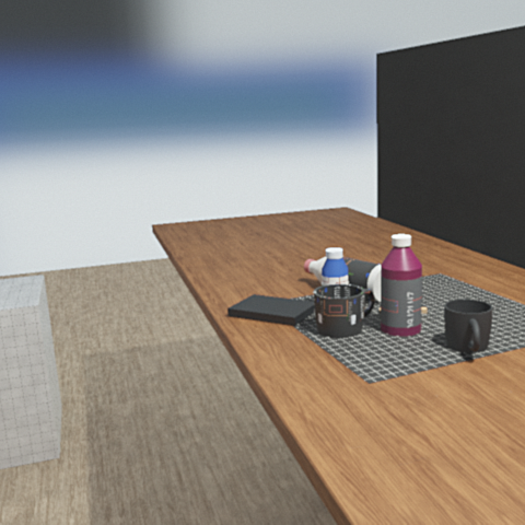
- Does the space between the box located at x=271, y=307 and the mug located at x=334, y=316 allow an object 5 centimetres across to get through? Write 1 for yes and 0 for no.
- 0
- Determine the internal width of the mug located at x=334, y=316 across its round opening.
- 8 centimetres
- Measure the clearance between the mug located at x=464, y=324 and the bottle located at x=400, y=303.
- 5 centimetres
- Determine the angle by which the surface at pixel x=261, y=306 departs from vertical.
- 89°
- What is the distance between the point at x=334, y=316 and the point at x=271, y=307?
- 16 centimetres
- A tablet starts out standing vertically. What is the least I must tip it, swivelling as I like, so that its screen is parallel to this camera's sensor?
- 14°
